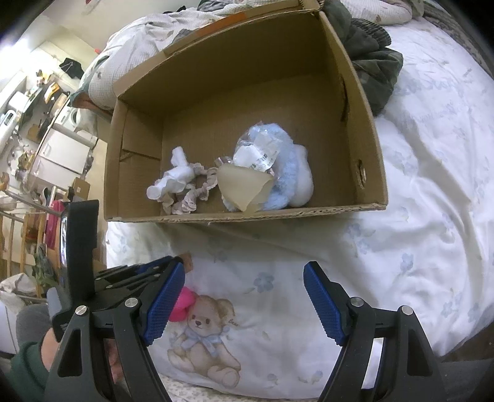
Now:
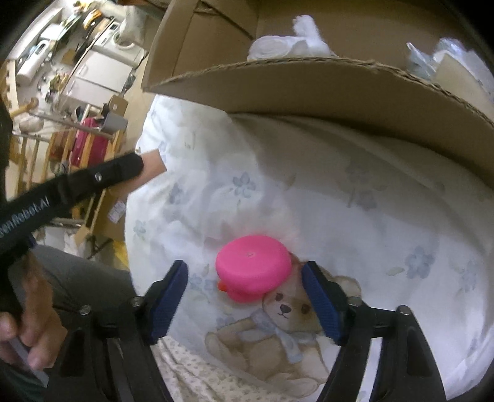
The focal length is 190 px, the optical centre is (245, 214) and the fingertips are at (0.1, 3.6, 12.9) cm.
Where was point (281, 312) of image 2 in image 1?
[197, 325]
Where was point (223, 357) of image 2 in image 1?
[181, 366]
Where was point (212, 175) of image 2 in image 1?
[151, 257]
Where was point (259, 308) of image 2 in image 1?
[186, 325]
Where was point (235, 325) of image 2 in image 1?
[178, 340]
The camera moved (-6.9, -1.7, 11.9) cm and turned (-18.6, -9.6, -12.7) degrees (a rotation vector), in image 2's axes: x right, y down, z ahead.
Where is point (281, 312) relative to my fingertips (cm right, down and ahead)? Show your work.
In image 1: (197, 325)
Lens distortion: too large to triangulate
Depth by eye ≈ 12.1 cm
Right of the camera ≈ 2.6 cm
Down from the camera ≈ 7.0 cm
Offset = (right, down, depth) − fingertips = (2.6, 7.0, 12.1) − (0.1, 3.6, 12.9) = (2.5, 3.4, -0.8) cm
Between the fingers? no
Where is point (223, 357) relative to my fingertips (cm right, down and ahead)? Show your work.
In image 1: (181, 366)
Lens distortion: too large to triangulate
Depth by eye ≈ 13.9 cm
Right of the camera ≈ -2.0 cm
Down from the camera ≈ 13.3 cm
Offset = (right, down, depth) − fingertips = (-2.0, 13.3, 13.9) − (0.1, 3.6, 12.9) = (-2.1, 9.7, 1.0) cm
Between the fingers? no
